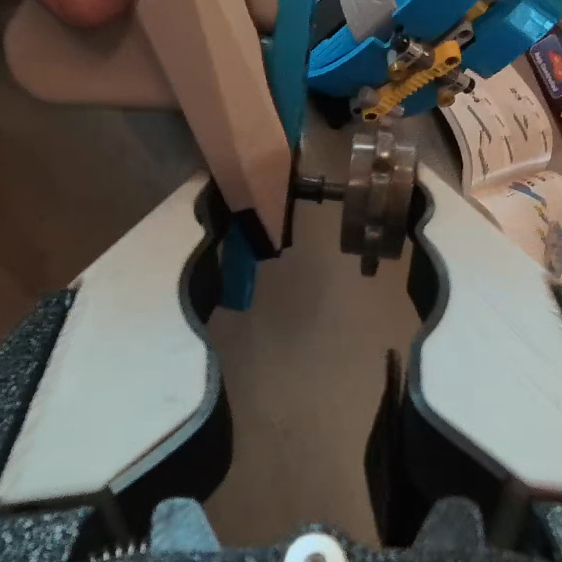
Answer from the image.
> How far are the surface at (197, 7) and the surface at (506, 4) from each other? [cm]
Approx. 16.0 centimeters.
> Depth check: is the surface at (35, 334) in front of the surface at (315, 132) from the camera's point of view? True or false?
True.
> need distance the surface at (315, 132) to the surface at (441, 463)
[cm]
Approx. 21.6 centimeters.
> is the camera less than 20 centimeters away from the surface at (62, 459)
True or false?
True.
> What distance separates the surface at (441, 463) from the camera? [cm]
Approx. 7.2 centimeters.
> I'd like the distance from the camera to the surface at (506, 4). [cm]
Approx. 20.0 centimeters.
